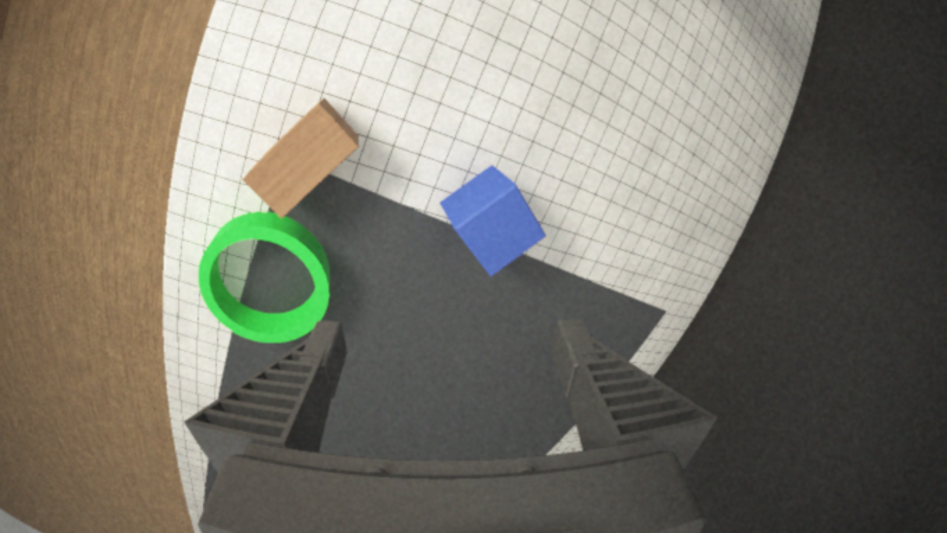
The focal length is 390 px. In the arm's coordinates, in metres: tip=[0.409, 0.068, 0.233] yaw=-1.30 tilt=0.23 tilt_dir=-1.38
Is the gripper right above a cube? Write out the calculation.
Cube: pixel (492, 219)
Spot straight below the gripper: (401, 204)
Gap right in the image ≈ 0.049 m
Gap up in the image ≈ 0.004 m
Image right, in the arm's axes = (cos(yaw), sin(yaw)) = (cos(-1.30), sin(-1.30)) = (0.267, -0.964)
Image up, in the arm's axes = (-sin(yaw), cos(yaw)) = (0.964, 0.267)
Move = gap right * image right + gap up * image up = 0.049 * (0.267, -0.964) + 0.004 * (0.964, 0.267) = (0.017, -0.046) m
Target = tip + move = (0.409, 0.068) + (0.017, -0.046) = (0.426, 0.022) m
Distance to move = sqrt(0.017^2 + (-0.046)^2) = 0.049 m
Lined up (within 0.02 m)? 0.049 >= 0.02, so no
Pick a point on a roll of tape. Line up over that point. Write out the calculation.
Roll of tape: pixel (252, 317)
Spot straight below the gripper: (401, 204)
Gap right in the image ≈ -0.121 m
Gap up in the image ≈ -0.074 m
Image right, in the arm's axes = (cos(yaw), sin(yaw)) = (cos(-1.30), sin(-1.30)) = (0.267, -0.964)
Image up, in the arm's axes = (-sin(yaw), cos(yaw)) = (0.964, 0.267)
Move = gap right * image right + gap up * image up = -0.121 * (0.267, -0.964) + (-0.074) * (0.964, 0.267) = (-0.104, 0.097) m
Target = tip + move = (0.409, 0.068) + (-0.104, 0.097) = (0.305, 0.165) m
Distance to move = sqrt((-0.104)^2 + 0.097^2) = 0.142 m
Lined up to begin with (within 0.02 m)? 0.142 >= 0.02, so no
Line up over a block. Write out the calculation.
Block: pixel (302, 157)
Spot straight below the gripper: (401, 204)
Gap right in the image ≈ -0.058 m
Gap up in the image ≈ 0.047 m
Image right, in the arm's axes = (cos(yaw), sin(yaw)) = (cos(-1.30), sin(-1.30)) = (0.267, -0.964)
Image up, in the arm's axes = (-sin(yaw), cos(yaw)) = (0.964, 0.267)
Move = gap right * image right + gap up * image up = -0.058 * (0.267, -0.964) + 0.047 * (0.964, 0.267) = (0.030, 0.068) m
Target = tip + move = (0.409, 0.068) + (0.030, 0.068) = (0.439, 0.136) m
Distance to move = sqrt(0.030^2 + 0.068^2) = 0.074 m
Lined up to begin with (within 0.02 m)? 0.074 >= 0.02, so no
